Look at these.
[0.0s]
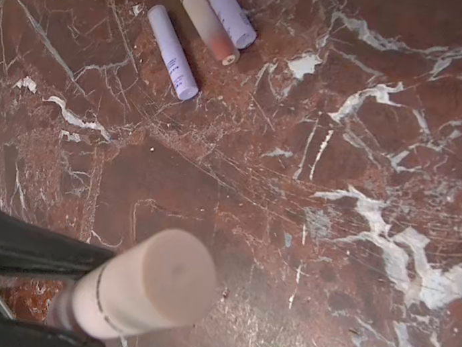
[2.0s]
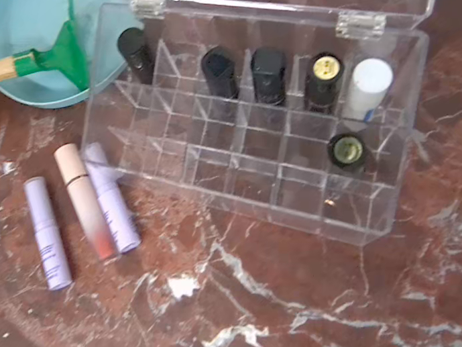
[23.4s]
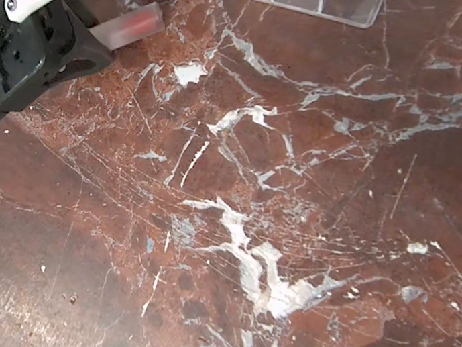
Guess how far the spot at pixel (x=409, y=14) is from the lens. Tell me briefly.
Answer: Estimated at 28.8 cm.
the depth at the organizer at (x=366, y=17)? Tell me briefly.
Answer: About 28.9 cm from the camera.
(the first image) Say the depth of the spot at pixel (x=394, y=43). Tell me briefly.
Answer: 28.7 cm, roughly.
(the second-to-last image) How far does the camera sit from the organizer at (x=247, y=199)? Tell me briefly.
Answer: Looks like 33.0 cm.
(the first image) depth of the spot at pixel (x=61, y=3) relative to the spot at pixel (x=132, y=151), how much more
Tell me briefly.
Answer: The spot at pixel (x=61, y=3) is farther by 6.7 cm.
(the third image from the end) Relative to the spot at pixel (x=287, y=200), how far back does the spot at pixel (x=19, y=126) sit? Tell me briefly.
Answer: About 18.6 cm.
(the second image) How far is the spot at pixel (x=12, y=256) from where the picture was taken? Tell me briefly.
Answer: It's about 34.2 cm away.
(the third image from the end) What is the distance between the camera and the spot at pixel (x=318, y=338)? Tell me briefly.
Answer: The depth is 30.9 cm.
